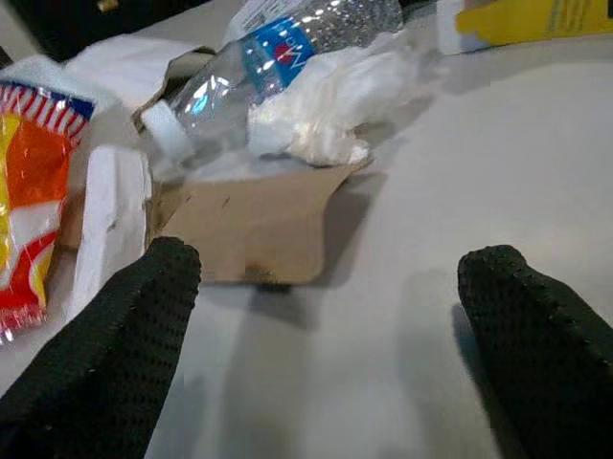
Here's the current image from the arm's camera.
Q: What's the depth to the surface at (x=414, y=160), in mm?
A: I'd say 159mm.
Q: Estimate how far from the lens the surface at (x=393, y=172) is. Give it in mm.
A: Around 157mm.
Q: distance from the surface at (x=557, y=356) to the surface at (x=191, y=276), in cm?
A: About 7.5cm, straight-line.
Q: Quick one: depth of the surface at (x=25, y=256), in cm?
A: Somewhere near 14.6cm.
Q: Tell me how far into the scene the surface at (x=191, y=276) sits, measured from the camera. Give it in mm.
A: It's 90mm away.
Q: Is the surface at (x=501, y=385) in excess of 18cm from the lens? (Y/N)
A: N
